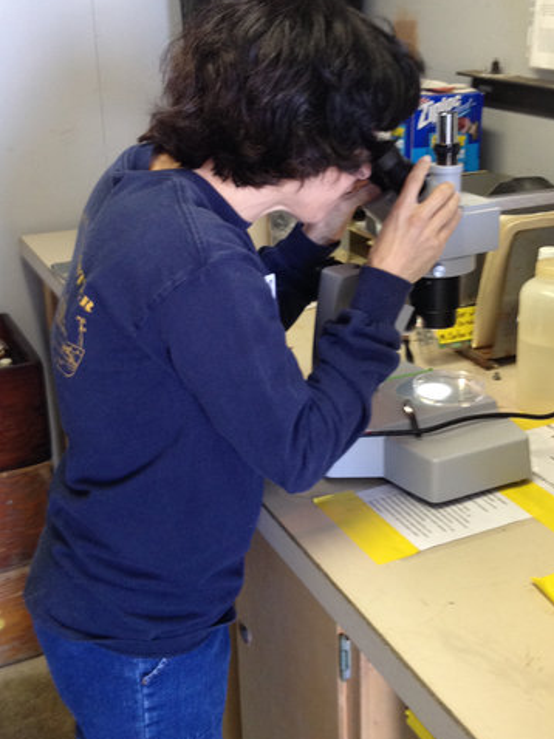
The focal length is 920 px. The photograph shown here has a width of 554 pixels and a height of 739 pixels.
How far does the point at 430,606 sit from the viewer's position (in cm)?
88

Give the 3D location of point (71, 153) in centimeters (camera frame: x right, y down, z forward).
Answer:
(-51, -54, 228)

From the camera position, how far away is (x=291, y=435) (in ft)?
2.82

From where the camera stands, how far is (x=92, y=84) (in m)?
2.25

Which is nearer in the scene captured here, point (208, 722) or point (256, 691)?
point (208, 722)

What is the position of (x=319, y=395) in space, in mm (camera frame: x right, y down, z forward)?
(42, 25, 912)

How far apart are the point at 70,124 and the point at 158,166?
4.48ft

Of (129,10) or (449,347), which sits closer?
(449,347)

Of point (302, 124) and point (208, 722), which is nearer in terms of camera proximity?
point (302, 124)

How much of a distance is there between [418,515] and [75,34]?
5.39ft

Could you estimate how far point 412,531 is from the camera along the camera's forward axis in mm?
1012

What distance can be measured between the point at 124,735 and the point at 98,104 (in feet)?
5.38

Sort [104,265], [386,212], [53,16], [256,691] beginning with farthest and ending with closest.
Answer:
[53,16] → [256,691] → [386,212] → [104,265]

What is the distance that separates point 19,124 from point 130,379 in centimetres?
152

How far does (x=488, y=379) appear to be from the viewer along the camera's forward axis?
1396 millimetres

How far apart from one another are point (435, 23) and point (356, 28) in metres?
1.26

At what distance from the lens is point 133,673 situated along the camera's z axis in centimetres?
103

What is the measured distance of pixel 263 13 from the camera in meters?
0.87

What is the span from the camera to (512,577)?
926mm

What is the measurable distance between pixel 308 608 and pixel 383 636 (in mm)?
306

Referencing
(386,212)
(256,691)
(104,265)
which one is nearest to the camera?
(104,265)

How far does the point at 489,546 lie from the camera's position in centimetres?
98

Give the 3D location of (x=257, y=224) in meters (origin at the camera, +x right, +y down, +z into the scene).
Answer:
(-0.04, -0.32, 1.99)
